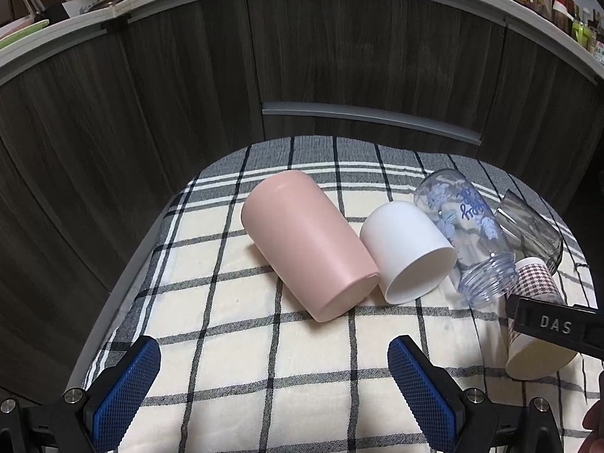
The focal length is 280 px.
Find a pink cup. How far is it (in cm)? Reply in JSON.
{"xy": [290, 219], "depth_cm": 19.1}
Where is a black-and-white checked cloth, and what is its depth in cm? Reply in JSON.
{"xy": [273, 421], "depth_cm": 16.3}
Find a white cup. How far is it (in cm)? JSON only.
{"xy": [412, 255], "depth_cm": 16.8}
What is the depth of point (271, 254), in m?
0.20
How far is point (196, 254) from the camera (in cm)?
26.0
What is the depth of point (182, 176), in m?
0.89
